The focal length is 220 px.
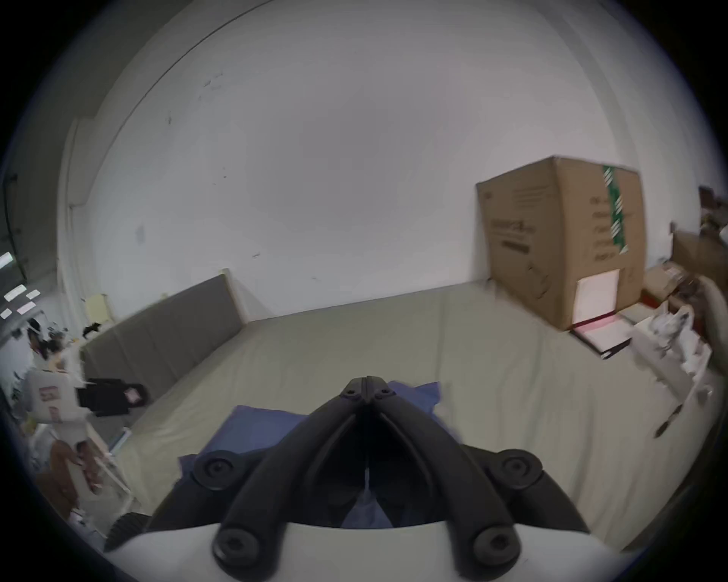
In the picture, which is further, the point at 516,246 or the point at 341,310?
the point at 341,310

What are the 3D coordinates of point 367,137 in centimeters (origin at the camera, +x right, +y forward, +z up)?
(1.6, 89.1, 76.2)

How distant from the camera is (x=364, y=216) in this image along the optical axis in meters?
1.025

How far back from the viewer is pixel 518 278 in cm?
71.0

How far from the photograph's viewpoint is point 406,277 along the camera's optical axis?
3.588 feet

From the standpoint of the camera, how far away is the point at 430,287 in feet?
3.586

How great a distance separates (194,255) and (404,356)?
60.13 inches

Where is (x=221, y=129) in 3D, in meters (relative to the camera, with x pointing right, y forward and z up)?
(-0.911, 0.912, 1.039)

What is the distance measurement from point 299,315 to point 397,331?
0.634 metres

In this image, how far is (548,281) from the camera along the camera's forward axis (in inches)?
19.90

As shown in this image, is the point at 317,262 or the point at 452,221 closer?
the point at 452,221

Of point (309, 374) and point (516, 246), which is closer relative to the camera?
point (309, 374)

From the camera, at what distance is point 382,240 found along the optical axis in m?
1.052

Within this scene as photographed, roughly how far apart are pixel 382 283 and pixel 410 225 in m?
0.330

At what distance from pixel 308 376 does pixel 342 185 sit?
2.873 feet

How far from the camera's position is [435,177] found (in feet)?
3.019

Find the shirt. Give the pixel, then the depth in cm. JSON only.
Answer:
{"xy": [261, 429], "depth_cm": 40.4}

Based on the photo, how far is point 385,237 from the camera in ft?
3.429

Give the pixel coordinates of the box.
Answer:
(559,245)
